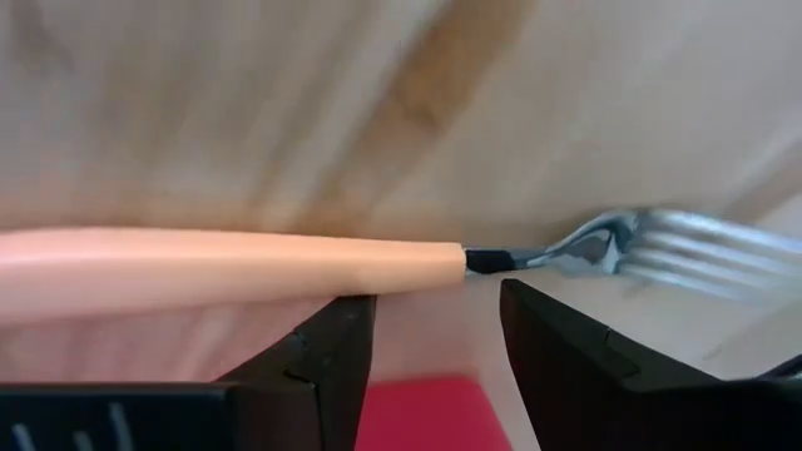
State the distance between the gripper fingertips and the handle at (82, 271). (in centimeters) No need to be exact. 8 centimeters
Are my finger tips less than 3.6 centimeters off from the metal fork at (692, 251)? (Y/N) N
